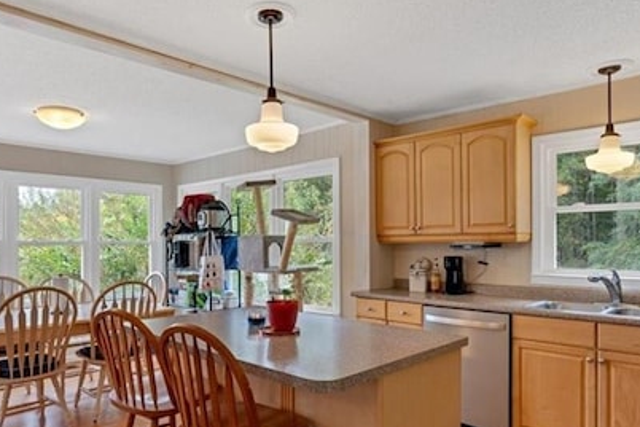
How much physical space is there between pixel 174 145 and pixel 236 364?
4.25 meters

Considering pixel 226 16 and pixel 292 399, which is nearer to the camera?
pixel 292 399

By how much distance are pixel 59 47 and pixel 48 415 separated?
262 centimetres

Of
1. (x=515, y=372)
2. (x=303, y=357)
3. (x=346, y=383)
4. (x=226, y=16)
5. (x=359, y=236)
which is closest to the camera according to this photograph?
(x=346, y=383)

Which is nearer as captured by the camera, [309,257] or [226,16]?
[226,16]

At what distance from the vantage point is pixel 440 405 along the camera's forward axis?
75.5 inches

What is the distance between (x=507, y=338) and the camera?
311 centimetres

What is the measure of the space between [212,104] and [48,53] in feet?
4.28

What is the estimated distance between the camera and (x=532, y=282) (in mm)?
3656

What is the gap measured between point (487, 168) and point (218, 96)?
1985 millimetres

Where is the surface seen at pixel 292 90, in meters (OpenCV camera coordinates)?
(-0.20, -0.84, 3.55)

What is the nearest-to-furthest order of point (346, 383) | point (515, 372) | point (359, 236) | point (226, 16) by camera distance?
1. point (346, 383)
2. point (226, 16)
3. point (515, 372)
4. point (359, 236)

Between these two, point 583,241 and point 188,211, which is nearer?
point 583,241

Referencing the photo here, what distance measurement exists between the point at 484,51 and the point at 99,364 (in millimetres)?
3153

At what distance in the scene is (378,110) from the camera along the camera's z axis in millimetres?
4157

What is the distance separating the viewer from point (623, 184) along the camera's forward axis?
11.2ft

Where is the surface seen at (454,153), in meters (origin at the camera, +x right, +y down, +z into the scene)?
(0.97, -0.42, 3.80)

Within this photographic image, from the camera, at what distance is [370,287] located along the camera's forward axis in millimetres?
4186

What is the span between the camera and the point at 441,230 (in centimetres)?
382

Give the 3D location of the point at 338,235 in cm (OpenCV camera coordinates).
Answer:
(15, 20, 450)

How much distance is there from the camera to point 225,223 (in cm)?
509

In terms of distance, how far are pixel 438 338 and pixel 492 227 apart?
1.74 meters

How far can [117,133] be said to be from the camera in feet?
15.5
